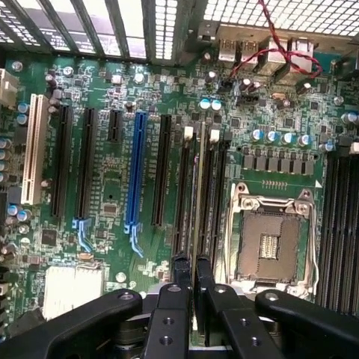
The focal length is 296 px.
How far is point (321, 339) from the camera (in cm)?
8.5
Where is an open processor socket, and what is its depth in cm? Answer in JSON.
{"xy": [272, 239], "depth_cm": 24.7}
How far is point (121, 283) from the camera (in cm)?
24.5
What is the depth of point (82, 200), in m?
0.234
